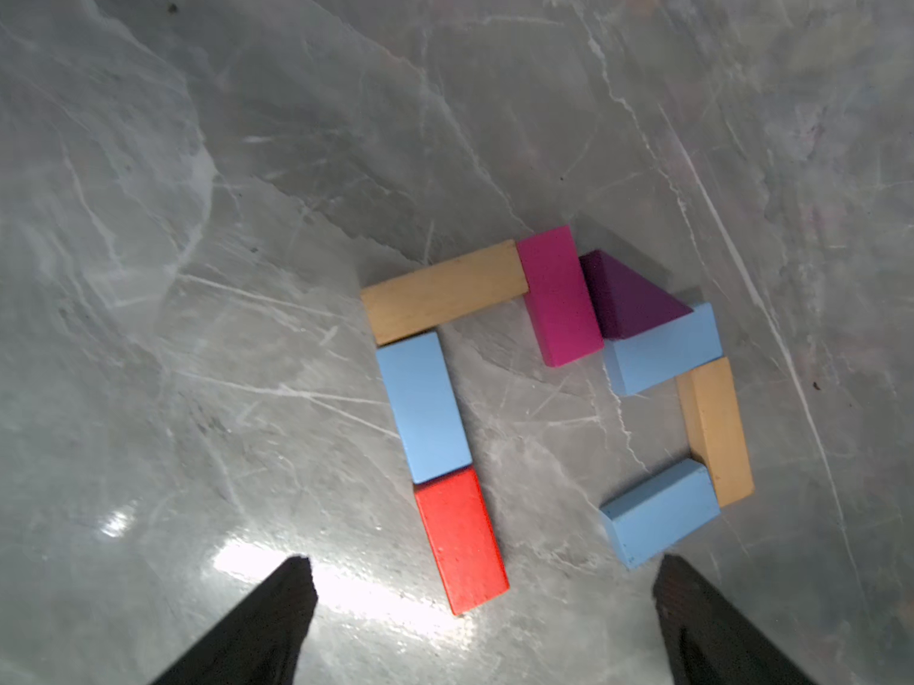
**Question:** Could you tell me how far to the left or right the purple wedge at (627, 298) is from the fingers, in centimeters? Tell me briefly.
**Answer:** 6.3 cm to the right, more or less.

**Question:** Is the red block at (460, 537) right of the gripper or left of it? Tell me briefly.
**Answer:** Confirmed: left.

**Question:** If we only count the gripper's forward direction, how far is the purple wedge at (627, 298) from the fingertips, in centimeters? Tell me briefly.
**Answer:** Approximately 11.8 cm.

**Question:** Say the move that gets the fingers lined up with the wooden block at (447, 291). Report lengths in centimeters. Tell me briefly.
**Answer:** 2.2 cm to the left and 2.6 cm up.

**Question:** Tell me how far the end effector's fingertips are from the loose light blue block at (662, 512). Report lengths in centimeters. Tell me briefly.
**Answer:** approx 15.0 cm

